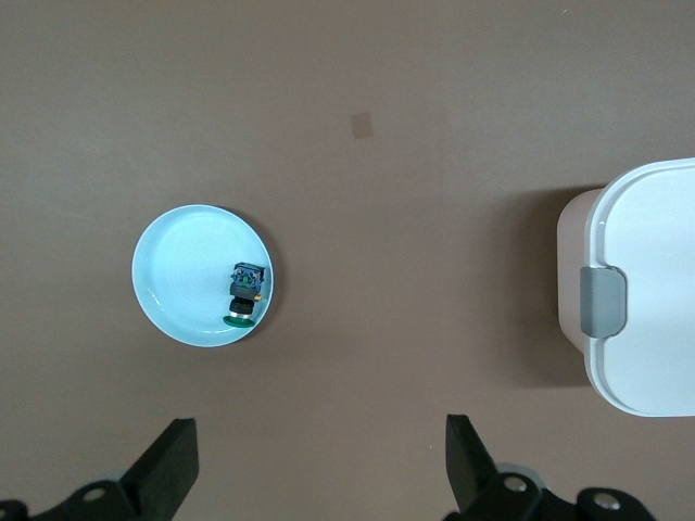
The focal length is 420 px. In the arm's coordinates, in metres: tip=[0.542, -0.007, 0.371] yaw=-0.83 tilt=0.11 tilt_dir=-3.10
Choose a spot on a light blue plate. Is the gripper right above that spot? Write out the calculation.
Light blue plate: pixel (189, 250)
Where the gripper would land: (363, 263)
Error right in the image ≈ -0.225 m
Error up in the image ≈ 0.020 m
Image right, in the arm's axes = (cos(yaw), sin(yaw)) = (cos(-0.83), sin(-0.83)) = (0.675, -0.738)
Image up, in the arm's axes = (-sin(yaw), cos(yaw)) = (0.738, 0.675)
Move = error right × image right + error up × image up = -0.225 × (0.675, -0.738) + 0.020 × (0.738, 0.675) = (-0.137, 0.180) m
Target = tip + move = (0.542, -0.007) + (-0.137, 0.180) = (0.405, 0.173) m
Length of the move = √((-0.137)² + 0.180²) = 0.226 m
Lined up (within 0.02 m)? 0.226 ≥ 0.02, so no
